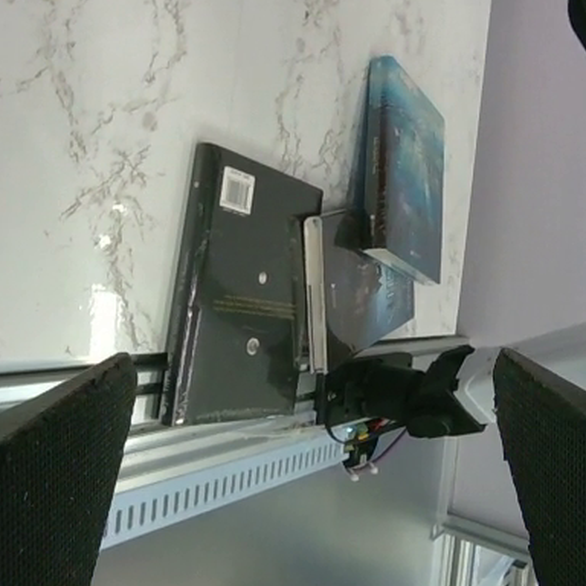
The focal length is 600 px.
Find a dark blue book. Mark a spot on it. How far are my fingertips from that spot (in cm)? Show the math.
Where the fingertips would meet: pixel (310, 362), depth ≈ 14.9 cm
Dark blue book: pixel (405, 124), depth ≈ 64.8 cm
Forward = object depth − fingertip depth = 64.8 − 14.9 = 49.9 cm
Right of the fingertips ≈ 9.7 cm
Down from the fingertips ≈ -19.6 cm
Distance = √(forward² + right² + down²) = √(49.9² + 9.7² + (-19.6)²) = 54.5 cm
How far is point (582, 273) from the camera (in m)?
0.851
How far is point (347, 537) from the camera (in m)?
0.706
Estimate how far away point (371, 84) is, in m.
0.640
